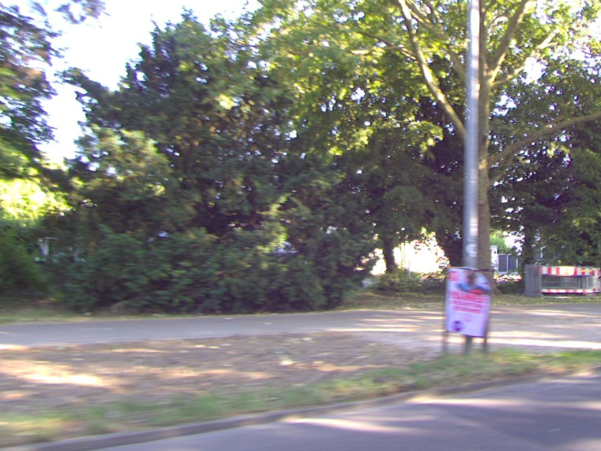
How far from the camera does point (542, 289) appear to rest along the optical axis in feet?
62.3

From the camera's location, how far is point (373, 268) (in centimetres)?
1455

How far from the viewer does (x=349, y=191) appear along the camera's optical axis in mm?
17194

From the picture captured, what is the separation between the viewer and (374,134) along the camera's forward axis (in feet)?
79.7

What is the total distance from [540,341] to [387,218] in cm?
906

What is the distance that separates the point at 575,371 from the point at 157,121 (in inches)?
517

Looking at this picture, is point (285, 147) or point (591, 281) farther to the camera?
point (591, 281)

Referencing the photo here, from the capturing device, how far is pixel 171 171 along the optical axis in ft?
54.9

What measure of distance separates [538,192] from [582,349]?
46.0ft

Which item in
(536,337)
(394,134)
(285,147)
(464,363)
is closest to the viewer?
(464,363)

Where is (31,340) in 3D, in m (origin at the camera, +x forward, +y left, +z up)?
(10.27, 4.78, -1.98)

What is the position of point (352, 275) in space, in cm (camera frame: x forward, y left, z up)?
(1603, -153, -139)

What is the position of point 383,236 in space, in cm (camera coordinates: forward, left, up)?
(1862, -283, -37)

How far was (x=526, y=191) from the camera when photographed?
22.2 metres

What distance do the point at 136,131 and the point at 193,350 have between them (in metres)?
6.47

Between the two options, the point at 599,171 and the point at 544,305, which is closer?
the point at 544,305

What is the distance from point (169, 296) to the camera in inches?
529

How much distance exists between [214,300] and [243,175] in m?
3.33

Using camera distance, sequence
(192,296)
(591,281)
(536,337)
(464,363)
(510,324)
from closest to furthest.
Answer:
(464,363), (536,337), (510,324), (192,296), (591,281)

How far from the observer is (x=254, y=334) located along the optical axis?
36.3 feet

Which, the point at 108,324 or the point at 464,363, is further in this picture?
the point at 108,324

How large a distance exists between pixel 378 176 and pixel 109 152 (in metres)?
9.69

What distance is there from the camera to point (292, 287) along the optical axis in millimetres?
13411
